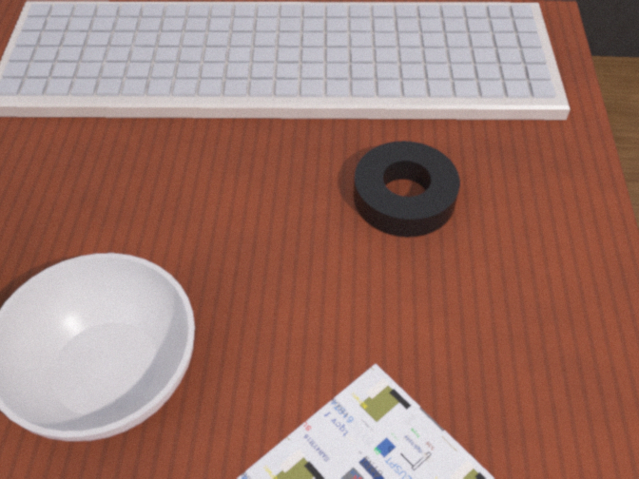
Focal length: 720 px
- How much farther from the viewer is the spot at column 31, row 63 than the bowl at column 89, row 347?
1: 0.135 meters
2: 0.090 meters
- 1: 0.135 meters
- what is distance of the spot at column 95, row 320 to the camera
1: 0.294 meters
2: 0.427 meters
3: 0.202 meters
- 2: 0.427 meters
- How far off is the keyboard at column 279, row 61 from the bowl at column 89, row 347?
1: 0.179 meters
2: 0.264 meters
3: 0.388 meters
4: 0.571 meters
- 2: 0.264 meters
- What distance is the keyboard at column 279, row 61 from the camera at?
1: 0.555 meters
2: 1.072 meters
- 1: 0.555 meters
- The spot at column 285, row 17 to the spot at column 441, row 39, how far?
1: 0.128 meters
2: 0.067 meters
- 1: 0.128 meters
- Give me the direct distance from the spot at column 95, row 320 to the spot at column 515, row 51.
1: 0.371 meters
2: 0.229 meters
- 1: 0.371 meters
